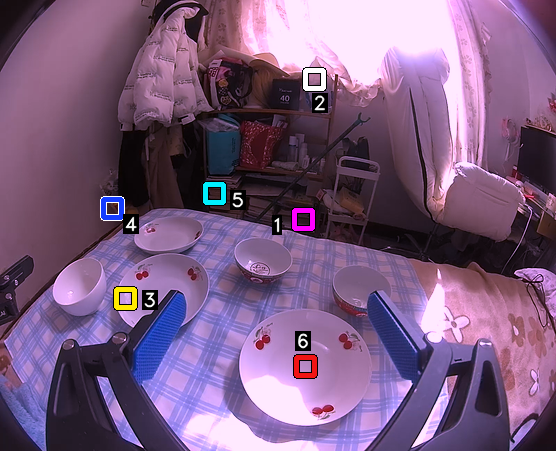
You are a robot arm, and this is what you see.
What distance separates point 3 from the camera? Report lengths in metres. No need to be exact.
Roughly 0.32 m
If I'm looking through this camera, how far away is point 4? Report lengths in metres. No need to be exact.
Roughly 1.10 m
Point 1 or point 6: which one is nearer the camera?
Point 6
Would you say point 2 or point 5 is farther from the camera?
Point 5
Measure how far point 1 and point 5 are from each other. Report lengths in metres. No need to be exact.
Roughly 0.55 m
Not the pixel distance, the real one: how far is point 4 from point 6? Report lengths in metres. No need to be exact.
Roughly 1.43 m
